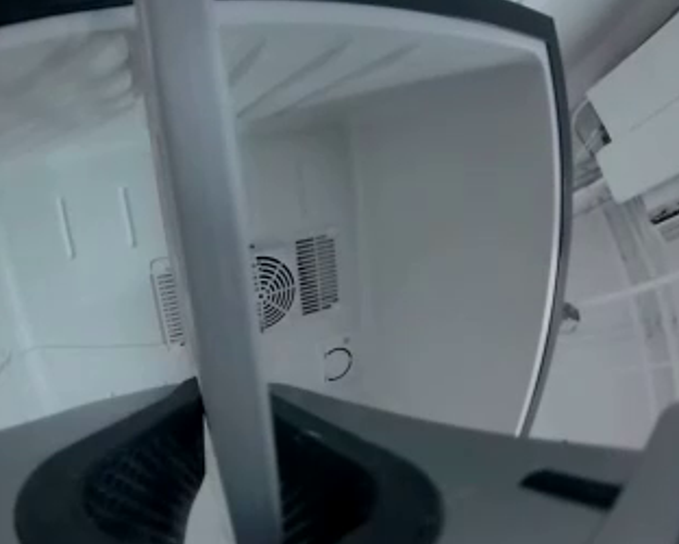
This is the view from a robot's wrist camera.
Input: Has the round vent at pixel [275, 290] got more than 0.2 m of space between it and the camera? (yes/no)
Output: Yes
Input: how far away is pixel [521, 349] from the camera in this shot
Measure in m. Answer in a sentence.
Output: Looking through the camera, pixel [521, 349] is about 0.243 m away.
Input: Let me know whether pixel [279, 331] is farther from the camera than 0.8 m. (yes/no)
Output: No
